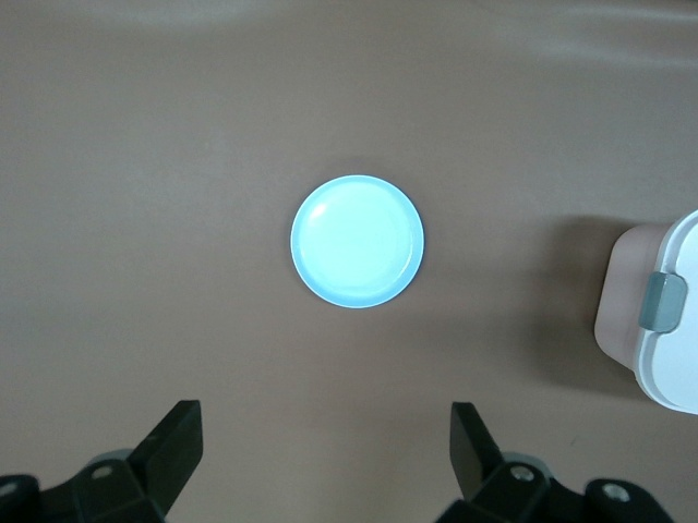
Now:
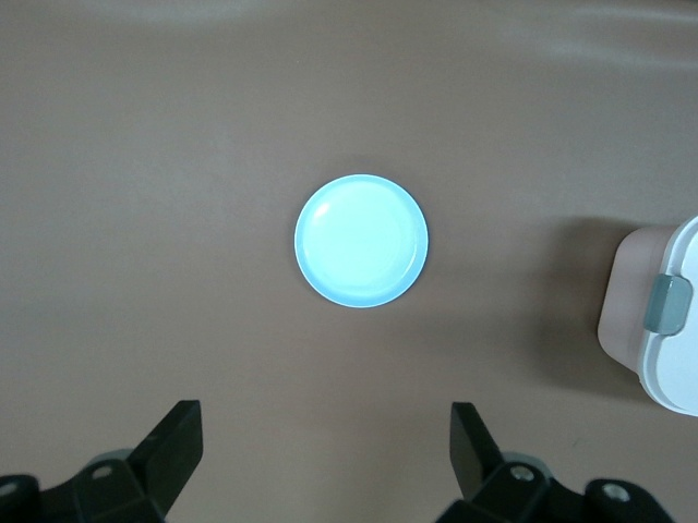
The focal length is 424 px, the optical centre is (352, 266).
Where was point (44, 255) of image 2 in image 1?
[41, 258]
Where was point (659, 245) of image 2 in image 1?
[654, 243]
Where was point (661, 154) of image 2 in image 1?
[656, 152]
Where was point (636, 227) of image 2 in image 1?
[631, 225]
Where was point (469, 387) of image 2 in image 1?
[467, 387]
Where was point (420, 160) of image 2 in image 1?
[415, 160]
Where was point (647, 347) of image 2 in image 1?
[642, 344]
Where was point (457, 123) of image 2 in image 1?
[452, 123]
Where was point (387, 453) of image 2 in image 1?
[385, 453]
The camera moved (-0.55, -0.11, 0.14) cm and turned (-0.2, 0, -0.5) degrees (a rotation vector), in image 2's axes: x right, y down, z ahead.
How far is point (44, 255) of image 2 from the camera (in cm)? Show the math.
Match in image 1: (41, 258)
Lens distortion: small
With the camera's turn undone = (41, 258) rotated by (0.2, 0, 0.5) degrees = (41, 254)
Shift in x = 41 - 44 = -3 px, too small to triangulate
Depth by eye ≈ 61.1 cm
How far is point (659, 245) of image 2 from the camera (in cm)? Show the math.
Match in image 1: (654, 243)
Lens distortion: small
With the camera's turn undone = (654, 243) rotated by (0.2, 0, 0.5) degrees = (654, 244)
Shift in x = 654 - 659 = -5 px, too small to triangulate
Depth by eye ≈ 49.6 cm
